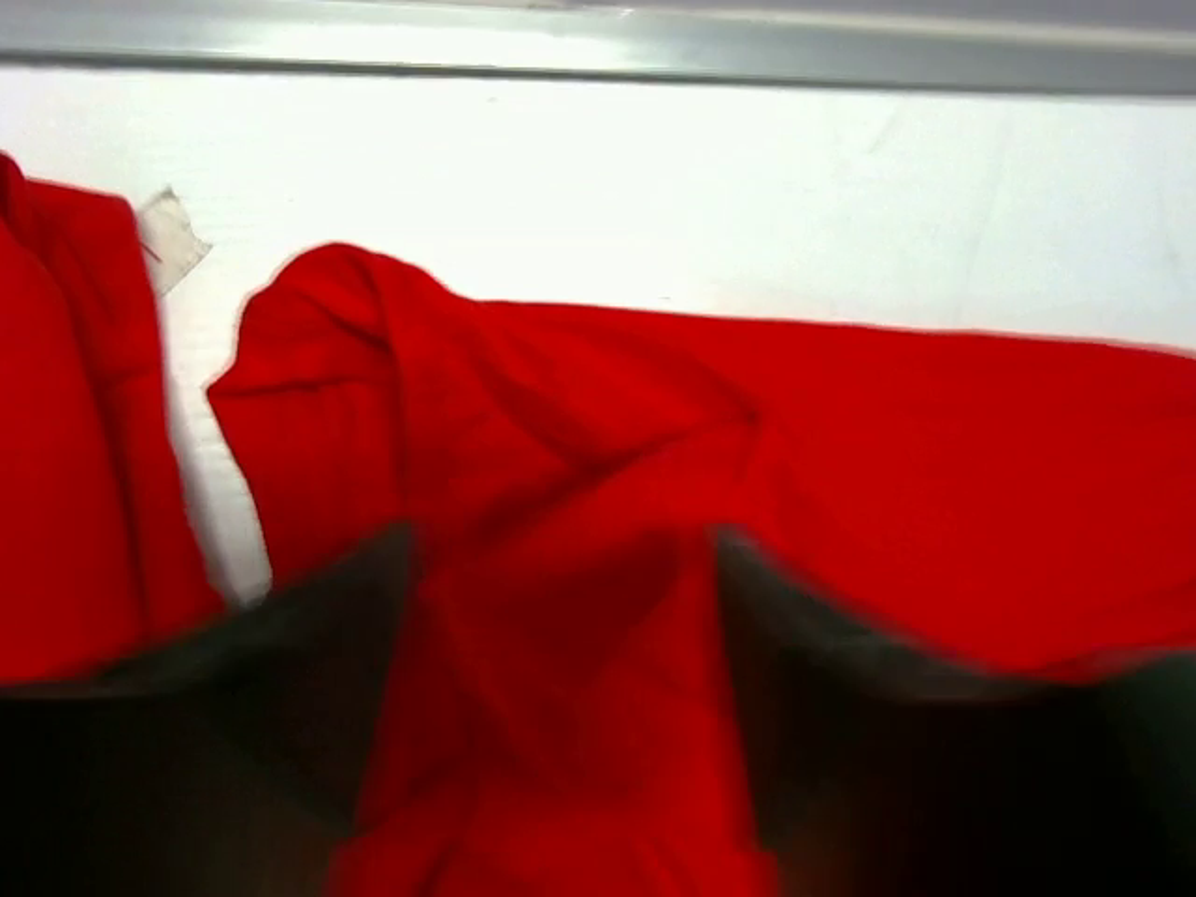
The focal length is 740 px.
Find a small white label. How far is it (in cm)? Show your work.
Position in the image: (170, 238)
Edges: (142, 206), (187, 273)
Size in the image = √((187 - 142)² + (273 - 206)²) = 81 px
Physical size ≈ 2.2 cm
Distance from the camera = focal length × physical size / size in the image = 740 × 2.2 / 81 = 20.1 cm
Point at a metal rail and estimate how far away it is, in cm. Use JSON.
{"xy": [598, 49], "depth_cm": 24.1}
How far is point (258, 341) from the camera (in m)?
0.21
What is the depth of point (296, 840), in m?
0.09
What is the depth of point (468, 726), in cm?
22.0
